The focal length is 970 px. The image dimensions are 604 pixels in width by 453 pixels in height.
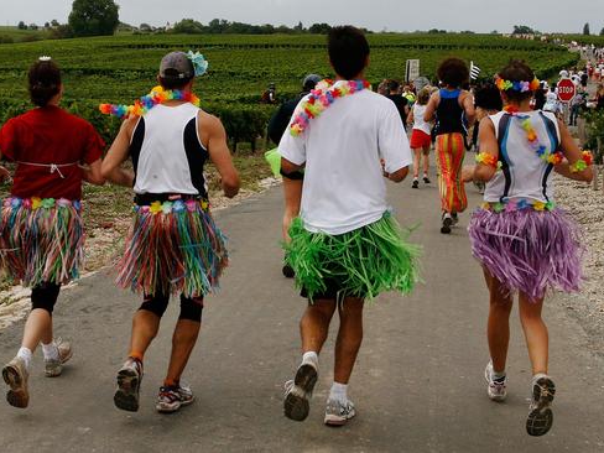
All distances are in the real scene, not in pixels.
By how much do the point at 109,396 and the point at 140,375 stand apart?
714 millimetres

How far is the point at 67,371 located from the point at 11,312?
1904 mm

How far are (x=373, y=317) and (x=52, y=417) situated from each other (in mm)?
3145

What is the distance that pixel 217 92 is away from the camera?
5949 cm

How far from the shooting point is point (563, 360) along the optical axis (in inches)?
257

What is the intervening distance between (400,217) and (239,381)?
7.55 m

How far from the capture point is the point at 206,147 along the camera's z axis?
5.29 meters

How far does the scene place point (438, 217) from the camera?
13324 millimetres

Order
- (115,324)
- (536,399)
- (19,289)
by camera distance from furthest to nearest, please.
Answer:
1. (19,289)
2. (115,324)
3. (536,399)

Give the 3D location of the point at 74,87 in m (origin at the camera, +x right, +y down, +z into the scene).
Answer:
(-15.70, -9.63, 67.00)

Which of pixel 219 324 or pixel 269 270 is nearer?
pixel 219 324

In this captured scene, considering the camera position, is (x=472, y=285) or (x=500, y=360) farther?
(x=472, y=285)

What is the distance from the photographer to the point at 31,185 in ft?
18.4

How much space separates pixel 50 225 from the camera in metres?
5.59

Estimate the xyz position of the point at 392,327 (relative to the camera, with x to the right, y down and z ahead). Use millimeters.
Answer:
(699, 775, 7404)

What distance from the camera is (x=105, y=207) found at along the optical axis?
14.6 m

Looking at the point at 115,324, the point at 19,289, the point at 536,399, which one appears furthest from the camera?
the point at 19,289

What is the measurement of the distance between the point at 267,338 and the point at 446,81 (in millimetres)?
5526

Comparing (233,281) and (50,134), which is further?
(233,281)

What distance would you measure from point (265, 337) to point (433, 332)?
4.19ft

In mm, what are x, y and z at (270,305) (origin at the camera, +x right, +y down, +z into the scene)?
(-264, 658, 8083)

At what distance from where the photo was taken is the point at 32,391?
226 inches

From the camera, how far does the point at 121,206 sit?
14.8 metres
